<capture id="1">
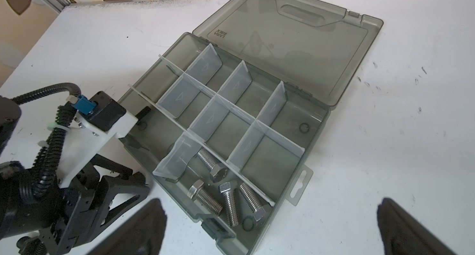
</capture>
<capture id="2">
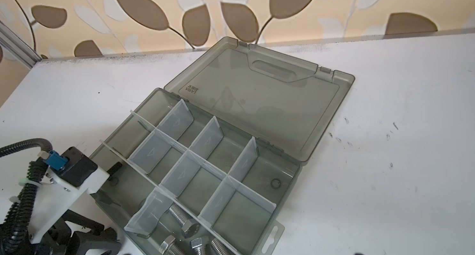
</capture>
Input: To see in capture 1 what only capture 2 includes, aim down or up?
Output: up
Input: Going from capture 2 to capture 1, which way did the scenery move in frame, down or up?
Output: up
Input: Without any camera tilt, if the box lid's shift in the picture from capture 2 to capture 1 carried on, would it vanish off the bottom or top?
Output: top
